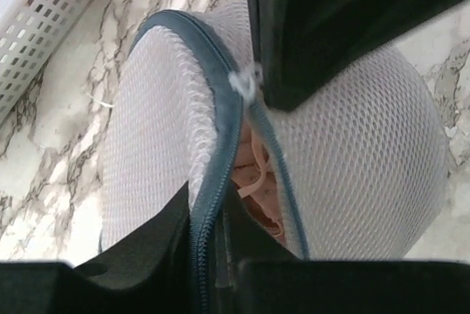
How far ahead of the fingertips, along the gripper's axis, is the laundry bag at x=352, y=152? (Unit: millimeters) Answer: 21
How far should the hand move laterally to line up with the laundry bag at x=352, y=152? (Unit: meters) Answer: 0.057 to the right
